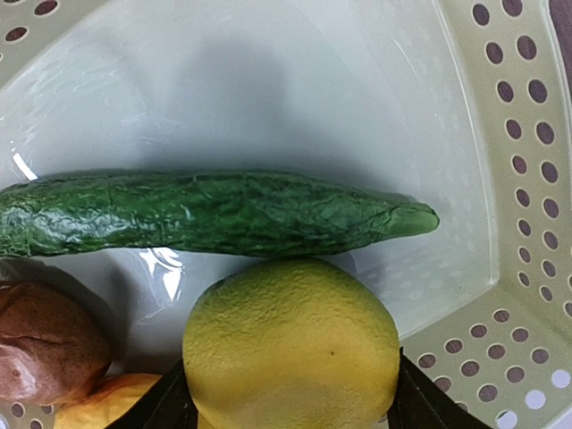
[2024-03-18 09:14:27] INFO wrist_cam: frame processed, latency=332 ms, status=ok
If you measured straight from the spot at pixel (145, 334) to the basket seen at (500, 179) with a ruler, what would you get in inches?
6.8
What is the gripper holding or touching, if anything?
a yellow-green fruit
From the camera, how far is the lemon seen at (290, 340) in inches?
2.9
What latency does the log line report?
332 ms
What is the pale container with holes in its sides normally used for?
It is normally used for holding or carrying things such as groceries.
Range to the cucumber seen at (206, 214) in inches?
3.3
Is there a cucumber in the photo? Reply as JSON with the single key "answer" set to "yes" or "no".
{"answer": "yes"}
whether the basket seen at (500, 179) is farther from the viewer than the spot at pixel (239, 309)
(yes/no)
yes
